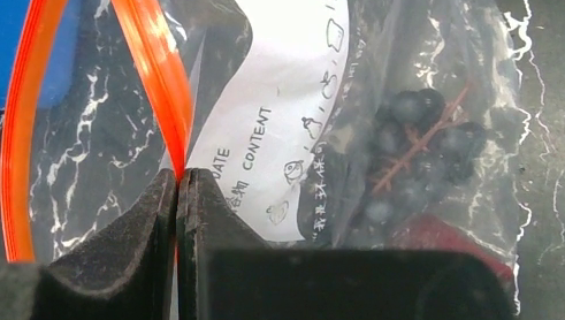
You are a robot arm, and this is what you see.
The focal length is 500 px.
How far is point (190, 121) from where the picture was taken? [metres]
about 0.131 m
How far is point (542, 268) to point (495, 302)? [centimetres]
about 30.0 cm
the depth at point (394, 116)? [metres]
about 0.348 m
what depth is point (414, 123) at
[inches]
about 13.5 in
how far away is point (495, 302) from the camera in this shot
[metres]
about 0.035 m
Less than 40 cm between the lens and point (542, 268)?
yes
